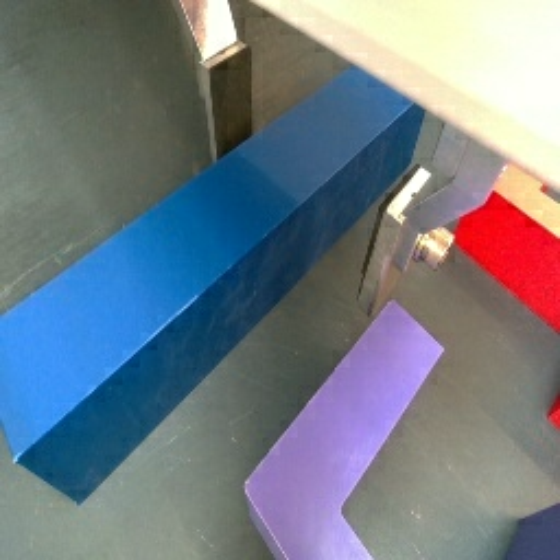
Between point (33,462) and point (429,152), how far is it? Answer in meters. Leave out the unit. 0.215
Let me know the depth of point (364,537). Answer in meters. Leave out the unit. 0.109
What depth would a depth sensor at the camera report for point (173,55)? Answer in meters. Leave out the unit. 0.156
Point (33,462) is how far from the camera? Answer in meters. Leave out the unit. 0.089
